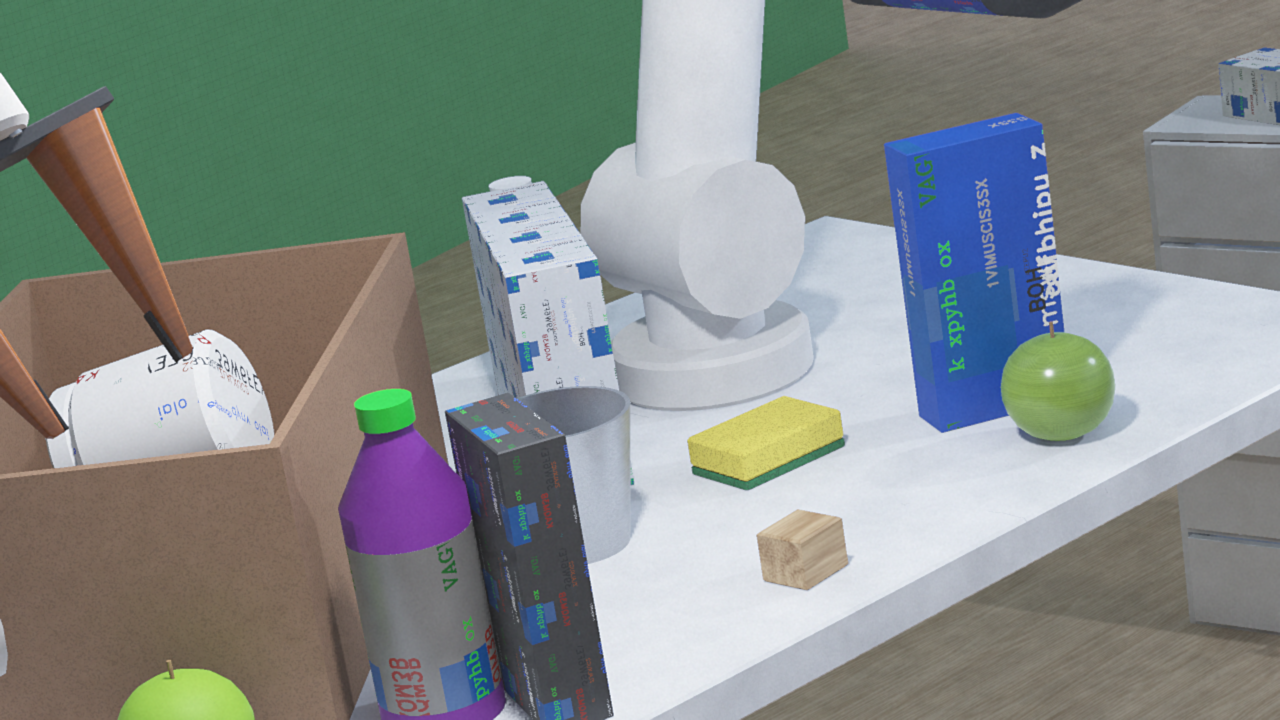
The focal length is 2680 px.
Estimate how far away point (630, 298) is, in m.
2.100
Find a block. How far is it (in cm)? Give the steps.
Position in the image: (802, 549)
Edge pixels: (759, 556), (845, 543)
Size in pixels = √((845 − 759)² + (556 − 543)²) = 87 px
Physical size ≈ 5.0 cm
Distance = focal length × physical size / size in pixels = 2680 × 5.0 / 87 = 154.0 cm
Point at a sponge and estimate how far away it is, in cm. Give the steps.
Position in the image: (765, 442)
Edge pixels: (694, 474), (838, 411)
Size in pixels = √((838 − 694)² + (474 − 411)²) = 157 px
Physical size ≈ 10.1 cm
Distance = focal length × physical size / size in pixels = 2680 × 10.1 / 157 = 172.4 cm
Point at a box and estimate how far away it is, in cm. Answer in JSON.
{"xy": [532, 558], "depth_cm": 137.2}
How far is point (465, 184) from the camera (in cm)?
562.9
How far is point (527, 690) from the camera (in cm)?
141.7
